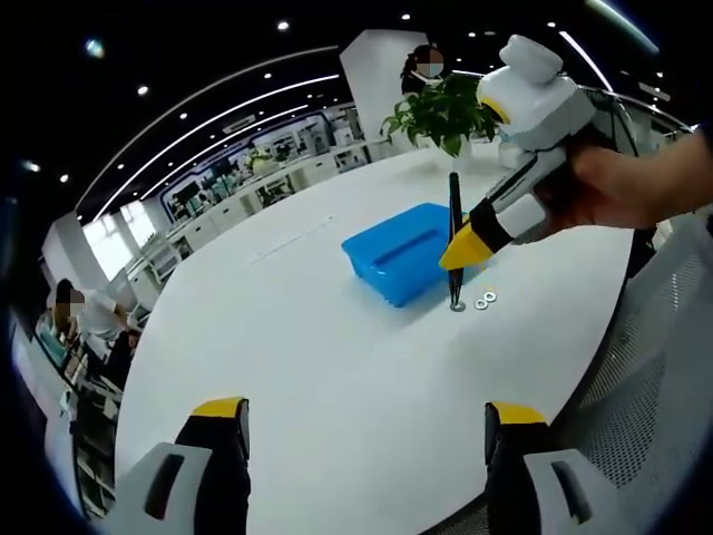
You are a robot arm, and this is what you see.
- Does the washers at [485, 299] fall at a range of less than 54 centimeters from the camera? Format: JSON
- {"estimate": true}
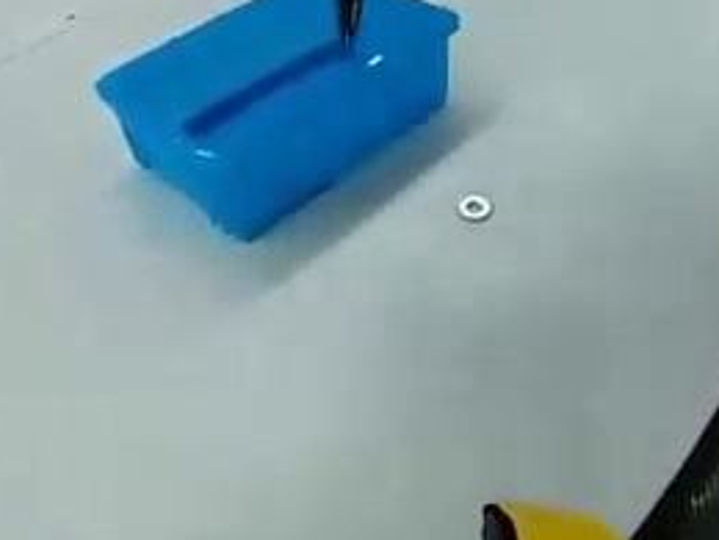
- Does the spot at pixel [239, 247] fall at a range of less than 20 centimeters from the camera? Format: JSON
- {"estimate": false}
